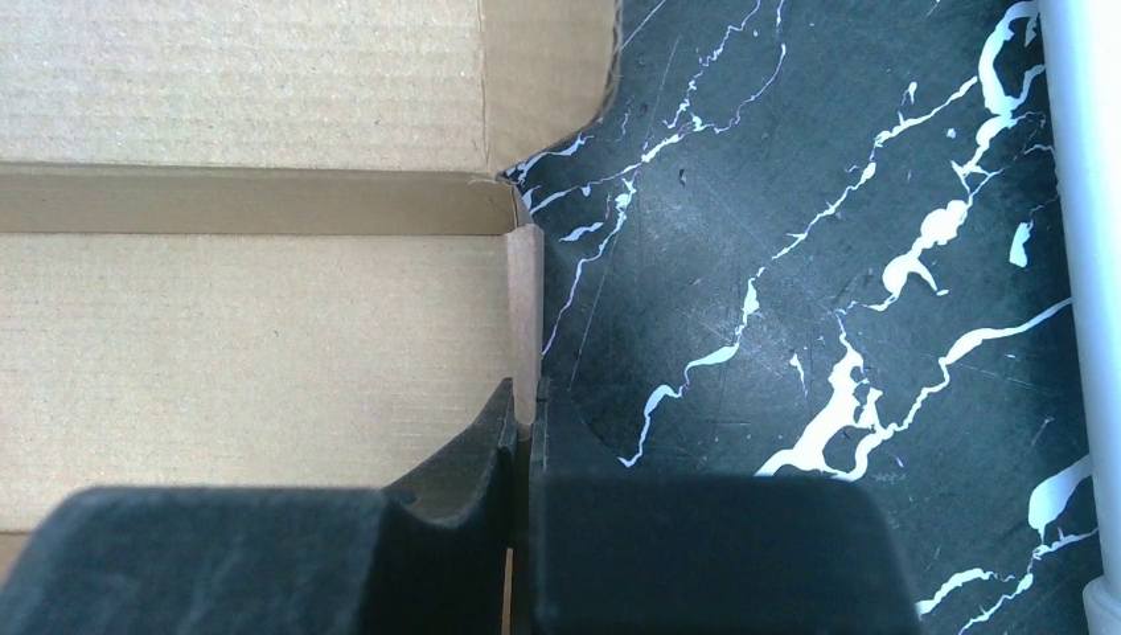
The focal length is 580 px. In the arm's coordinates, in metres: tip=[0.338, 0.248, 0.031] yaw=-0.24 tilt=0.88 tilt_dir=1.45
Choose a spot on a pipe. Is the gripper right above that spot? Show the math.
Pipe: at (1095, 283)
Spot straight below the gripper: (537, 387)
Gap right in the image ≈ 0.131 m
Gap up in the image ≈ 0.026 m
Image right, in the arm's axes = (cos(yaw), sin(yaw)) = (cos(-0.24), sin(-0.24)) = (0.971, -0.238)
Image up, in the arm's axes = (-sin(yaw), cos(yaw)) = (0.238, 0.971)
Move = gap right × image right + gap up × image up = 0.131 × (0.971, -0.238) + 0.026 × (0.238, 0.971) = (0.133, -0.006) m
Target = tip + move = (0.338, 0.248) + (0.133, -0.006) = (0.471, 0.242) m
Length of the move = √(0.133² + (-0.006)²) = 0.133 m
Lined up (within 0.02 m)? 0.133 ≥ 0.02, so no
